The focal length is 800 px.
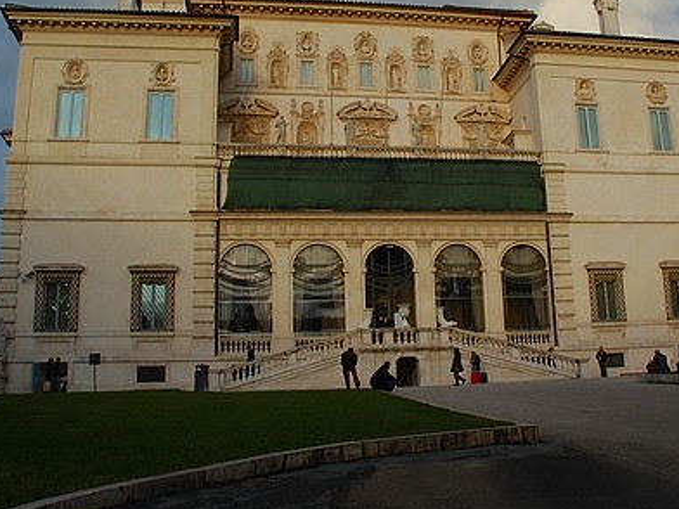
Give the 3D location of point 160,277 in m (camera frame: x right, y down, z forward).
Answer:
(-7.34, 0.93, 33.81)

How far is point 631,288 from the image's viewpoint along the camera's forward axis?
35.8 m

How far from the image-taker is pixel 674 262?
119 feet

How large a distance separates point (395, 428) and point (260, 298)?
72.8 feet

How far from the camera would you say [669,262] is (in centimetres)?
3624

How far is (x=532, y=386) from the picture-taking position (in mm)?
25280

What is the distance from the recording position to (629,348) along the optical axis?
116 feet

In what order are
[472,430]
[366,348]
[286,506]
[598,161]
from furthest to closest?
[598,161] → [366,348] → [472,430] → [286,506]

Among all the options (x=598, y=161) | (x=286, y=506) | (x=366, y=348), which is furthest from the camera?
(x=598, y=161)

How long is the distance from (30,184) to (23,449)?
2530 cm

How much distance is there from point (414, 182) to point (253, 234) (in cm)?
763

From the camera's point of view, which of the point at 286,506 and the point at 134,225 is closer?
the point at 286,506

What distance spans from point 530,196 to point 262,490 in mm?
29766

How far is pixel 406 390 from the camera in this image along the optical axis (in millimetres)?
26430

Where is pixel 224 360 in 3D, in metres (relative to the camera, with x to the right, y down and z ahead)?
(-4.57, 4.25, 32.84)

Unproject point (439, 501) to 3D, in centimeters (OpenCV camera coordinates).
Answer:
(94, 232, 759)

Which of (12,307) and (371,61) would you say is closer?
(12,307)

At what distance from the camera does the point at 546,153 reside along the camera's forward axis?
36.8 meters

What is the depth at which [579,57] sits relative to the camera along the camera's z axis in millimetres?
37683

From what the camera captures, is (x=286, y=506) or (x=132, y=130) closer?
(x=286, y=506)

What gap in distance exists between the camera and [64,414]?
17.1m

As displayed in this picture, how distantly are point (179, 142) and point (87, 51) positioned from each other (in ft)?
18.9

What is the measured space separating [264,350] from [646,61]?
76.8 ft
